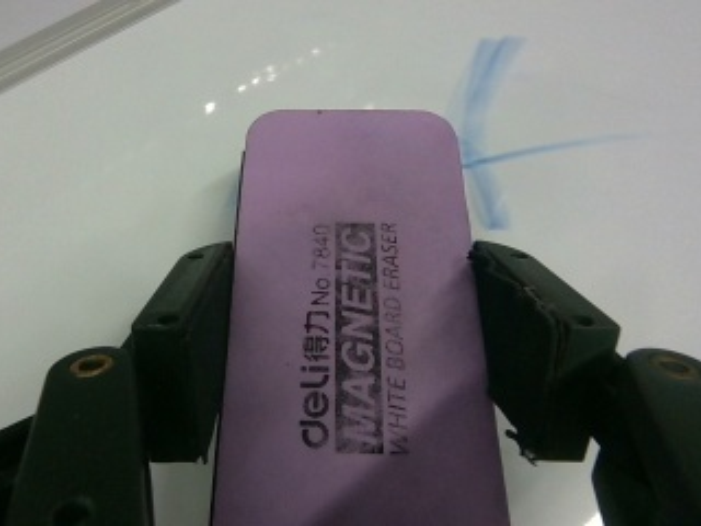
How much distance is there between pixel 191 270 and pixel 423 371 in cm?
4.4

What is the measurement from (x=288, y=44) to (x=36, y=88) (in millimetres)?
89

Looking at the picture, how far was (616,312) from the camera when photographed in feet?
0.428

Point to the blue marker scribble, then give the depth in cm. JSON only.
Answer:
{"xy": [487, 165], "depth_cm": 14.8}

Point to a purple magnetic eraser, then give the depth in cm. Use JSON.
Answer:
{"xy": [351, 318], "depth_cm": 8.6}

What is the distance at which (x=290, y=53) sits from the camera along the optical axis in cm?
16.5

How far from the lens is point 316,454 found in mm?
76

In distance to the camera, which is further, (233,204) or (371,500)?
(233,204)

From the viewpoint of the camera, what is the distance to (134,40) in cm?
16.5

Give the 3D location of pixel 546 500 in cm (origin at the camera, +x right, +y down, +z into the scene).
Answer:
(4.4, 5.3, 11.0)

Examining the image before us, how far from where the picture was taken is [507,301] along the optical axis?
3.18 inches

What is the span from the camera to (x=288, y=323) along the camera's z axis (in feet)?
0.278

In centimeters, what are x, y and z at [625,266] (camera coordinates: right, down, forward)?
(7.4, 0.1, 13.6)

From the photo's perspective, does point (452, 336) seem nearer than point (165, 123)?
Yes

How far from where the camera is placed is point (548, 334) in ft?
0.231

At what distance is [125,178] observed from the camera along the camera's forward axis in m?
0.142

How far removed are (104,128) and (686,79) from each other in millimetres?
192

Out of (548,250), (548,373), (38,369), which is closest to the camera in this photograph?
(548,373)

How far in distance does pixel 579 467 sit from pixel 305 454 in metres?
0.072
